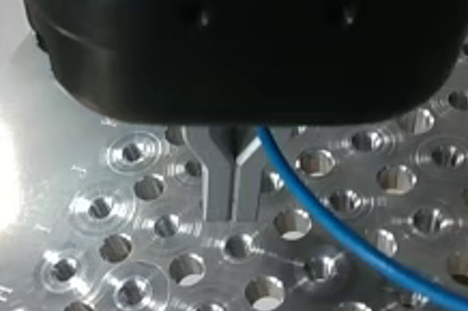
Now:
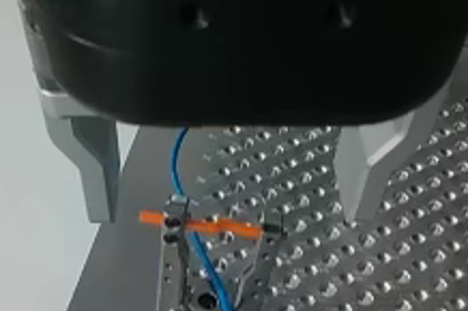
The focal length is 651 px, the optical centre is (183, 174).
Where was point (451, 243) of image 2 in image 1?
out of view
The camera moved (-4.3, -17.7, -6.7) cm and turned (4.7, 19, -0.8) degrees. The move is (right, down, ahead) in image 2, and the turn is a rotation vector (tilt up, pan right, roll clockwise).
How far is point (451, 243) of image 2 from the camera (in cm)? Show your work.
In image 1: out of view, so can't triangulate
Depth: about 38.7 cm
